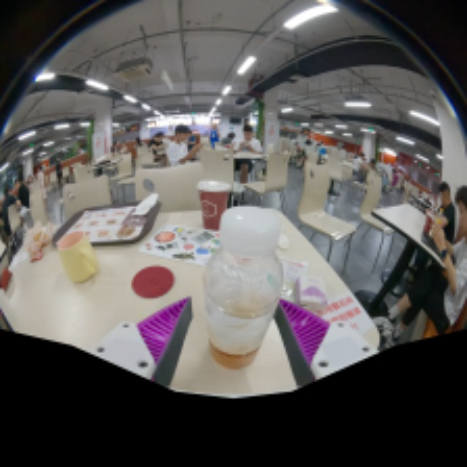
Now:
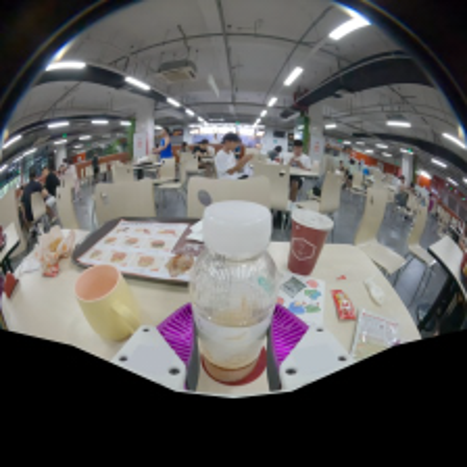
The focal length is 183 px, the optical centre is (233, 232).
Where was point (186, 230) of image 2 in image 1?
[132, 209]
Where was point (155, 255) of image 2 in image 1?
[109, 228]
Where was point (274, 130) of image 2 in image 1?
[230, 117]
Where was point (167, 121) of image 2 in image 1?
[125, 118]
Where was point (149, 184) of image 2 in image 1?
[105, 179]
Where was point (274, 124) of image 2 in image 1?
[230, 111]
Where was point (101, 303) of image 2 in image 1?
[73, 249]
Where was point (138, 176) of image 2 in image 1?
[98, 175]
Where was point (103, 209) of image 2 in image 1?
[70, 206]
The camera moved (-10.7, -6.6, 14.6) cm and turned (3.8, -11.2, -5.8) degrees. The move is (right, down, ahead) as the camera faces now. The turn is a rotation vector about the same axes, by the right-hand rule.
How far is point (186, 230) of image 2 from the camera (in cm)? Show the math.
Same point in image 1: (132, 209)
Lens distortion: too large to triangulate
Depth ≈ 52.9 cm
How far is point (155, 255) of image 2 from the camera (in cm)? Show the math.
Same point in image 1: (109, 228)
Lens distortion: too large to triangulate
Depth ≈ 40.4 cm
